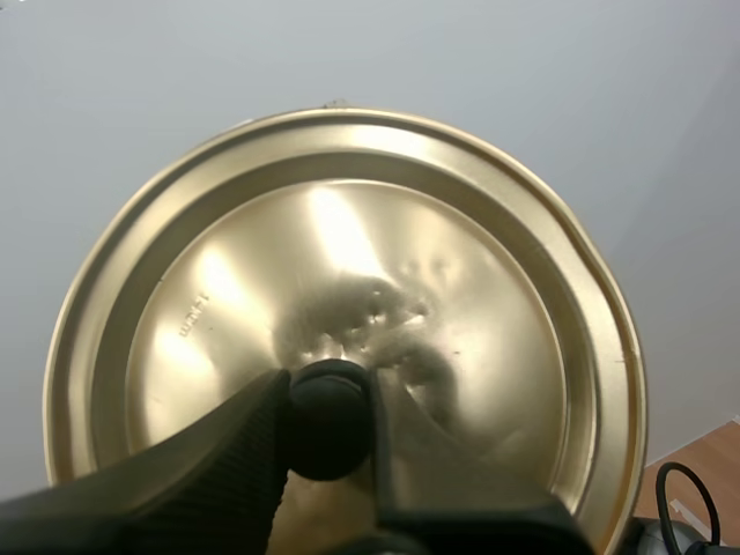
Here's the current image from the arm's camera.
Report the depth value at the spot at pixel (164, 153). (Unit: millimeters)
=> 356 millimeters.
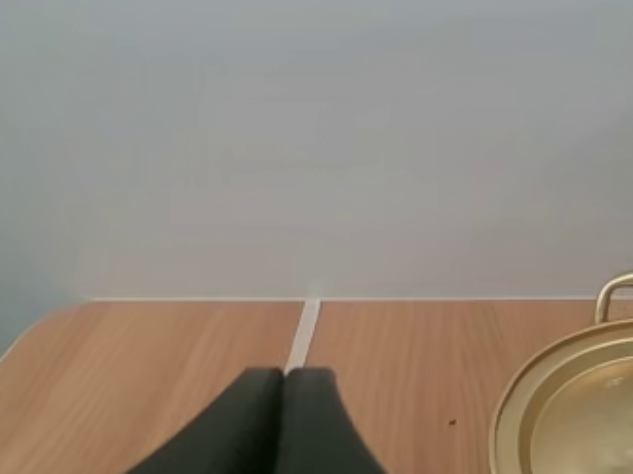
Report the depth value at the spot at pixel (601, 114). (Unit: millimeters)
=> 426 millimeters.
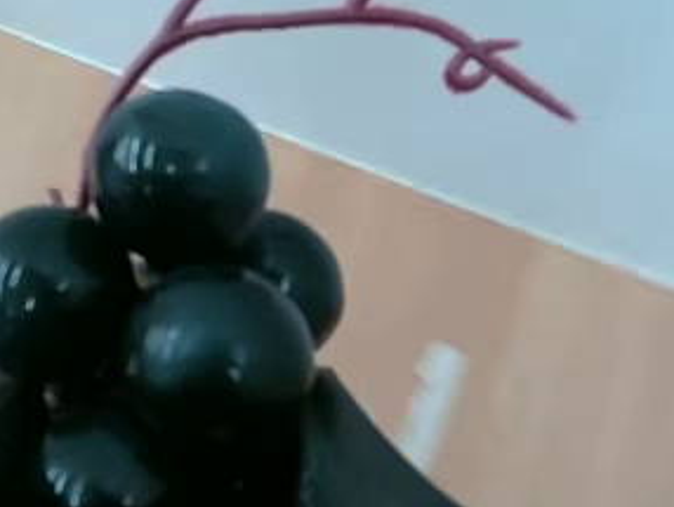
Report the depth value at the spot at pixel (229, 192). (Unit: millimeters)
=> 106 millimeters.
